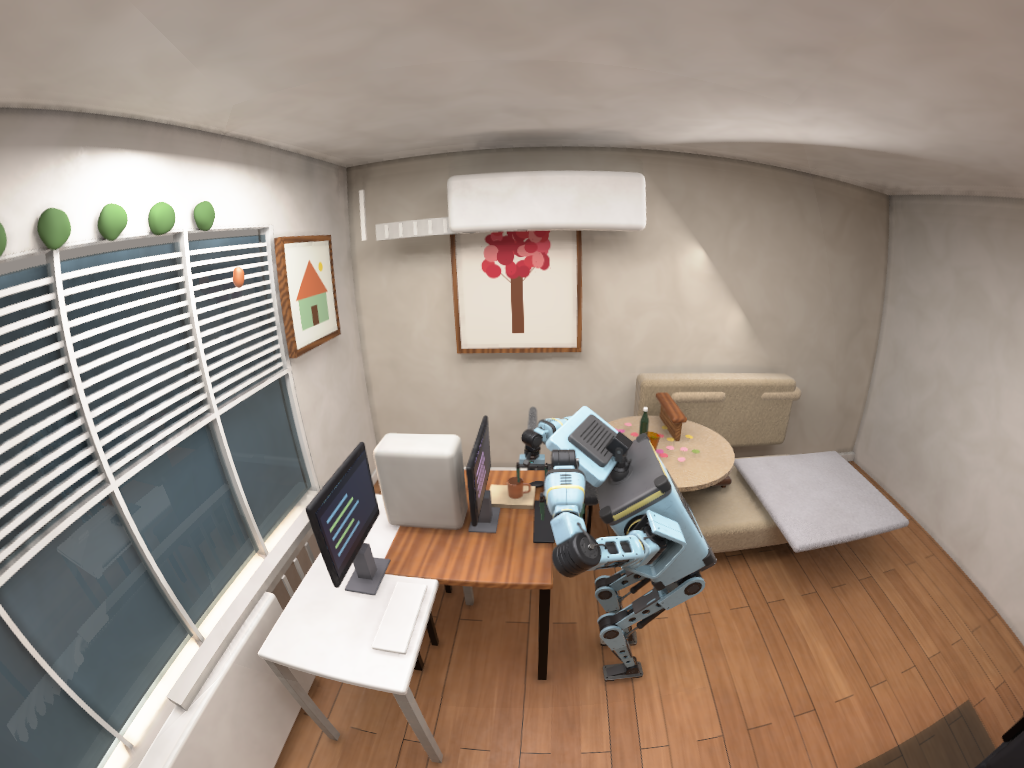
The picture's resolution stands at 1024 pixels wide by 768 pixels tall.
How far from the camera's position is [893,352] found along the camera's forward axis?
2578 millimetres

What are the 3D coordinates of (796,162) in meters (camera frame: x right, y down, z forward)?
(2.060, -1.604, 2.188)

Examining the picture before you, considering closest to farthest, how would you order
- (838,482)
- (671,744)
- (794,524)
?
(671,744) < (794,524) < (838,482)

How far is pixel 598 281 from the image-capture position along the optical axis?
289.1 cm

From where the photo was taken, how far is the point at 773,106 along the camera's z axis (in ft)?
4.294

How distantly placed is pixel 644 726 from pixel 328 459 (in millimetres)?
2491

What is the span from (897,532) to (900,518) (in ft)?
2.715

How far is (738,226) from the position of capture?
2644mm

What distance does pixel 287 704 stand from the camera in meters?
1.230

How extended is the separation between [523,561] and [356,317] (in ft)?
7.831

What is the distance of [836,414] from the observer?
10.054 ft

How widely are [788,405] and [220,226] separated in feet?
12.786

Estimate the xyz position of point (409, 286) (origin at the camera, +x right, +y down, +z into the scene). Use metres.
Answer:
(-0.777, -0.739, 3.007)

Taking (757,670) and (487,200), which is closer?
(757,670)

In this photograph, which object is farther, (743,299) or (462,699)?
(743,299)

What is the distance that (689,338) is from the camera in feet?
9.753

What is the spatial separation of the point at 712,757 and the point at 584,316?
9.330ft

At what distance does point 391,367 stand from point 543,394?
48.78 inches

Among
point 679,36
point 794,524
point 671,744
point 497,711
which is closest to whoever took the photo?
point 679,36

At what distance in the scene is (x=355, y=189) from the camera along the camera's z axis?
277.1cm

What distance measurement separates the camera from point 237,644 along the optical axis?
107.3 cm

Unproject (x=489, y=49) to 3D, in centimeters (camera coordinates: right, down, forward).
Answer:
(-7.6, -113.3, 107.6)

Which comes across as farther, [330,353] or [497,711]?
[330,353]
